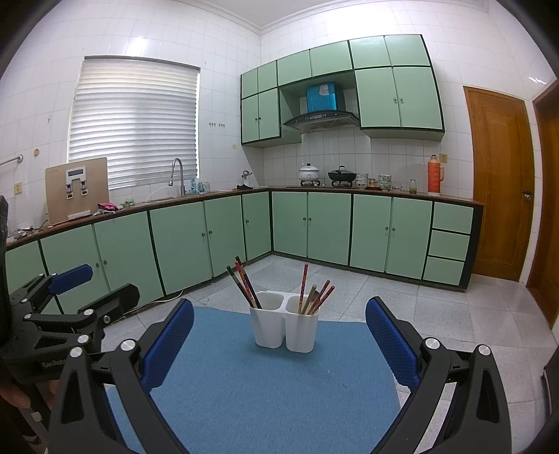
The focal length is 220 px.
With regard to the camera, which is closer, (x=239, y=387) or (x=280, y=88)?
(x=239, y=387)

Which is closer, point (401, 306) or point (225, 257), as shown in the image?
point (401, 306)

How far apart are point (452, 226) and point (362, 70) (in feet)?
5.253

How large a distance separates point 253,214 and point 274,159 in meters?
1.099

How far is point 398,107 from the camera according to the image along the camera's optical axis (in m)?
1.390

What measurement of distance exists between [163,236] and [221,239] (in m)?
0.556

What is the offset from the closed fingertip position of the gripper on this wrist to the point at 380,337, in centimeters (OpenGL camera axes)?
(5.2, -1.6, 3.4)

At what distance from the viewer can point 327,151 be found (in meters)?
2.378

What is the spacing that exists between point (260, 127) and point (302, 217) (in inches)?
47.61

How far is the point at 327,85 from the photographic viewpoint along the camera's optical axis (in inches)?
72.40

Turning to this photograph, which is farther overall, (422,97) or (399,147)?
(399,147)

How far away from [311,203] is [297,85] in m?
1.386

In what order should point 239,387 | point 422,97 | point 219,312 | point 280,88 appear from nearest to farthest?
1. point 239,387
2. point 219,312
3. point 422,97
4. point 280,88

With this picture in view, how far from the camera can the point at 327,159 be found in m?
2.402

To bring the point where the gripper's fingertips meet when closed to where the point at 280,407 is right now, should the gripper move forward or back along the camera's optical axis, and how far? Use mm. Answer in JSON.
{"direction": "forward", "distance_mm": 170}

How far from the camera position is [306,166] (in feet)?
7.402

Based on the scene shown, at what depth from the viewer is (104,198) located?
1.163m

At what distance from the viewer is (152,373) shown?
2.55 inches

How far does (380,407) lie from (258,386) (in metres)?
0.240

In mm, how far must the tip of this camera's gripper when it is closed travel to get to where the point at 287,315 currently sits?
309

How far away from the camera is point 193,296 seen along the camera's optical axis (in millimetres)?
1604

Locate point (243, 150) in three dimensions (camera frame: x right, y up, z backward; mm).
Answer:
(-472, 1145, -2622)

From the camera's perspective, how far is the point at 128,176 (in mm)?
1530

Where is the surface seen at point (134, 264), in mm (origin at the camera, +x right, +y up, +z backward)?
(-1025, -191, -1262)

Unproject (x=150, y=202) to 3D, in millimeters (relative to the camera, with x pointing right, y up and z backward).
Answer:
(-1078, 297, -1550)

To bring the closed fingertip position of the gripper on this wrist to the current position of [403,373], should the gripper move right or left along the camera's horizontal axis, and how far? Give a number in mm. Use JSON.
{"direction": "right", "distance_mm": 53}

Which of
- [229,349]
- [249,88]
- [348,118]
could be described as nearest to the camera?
[229,349]
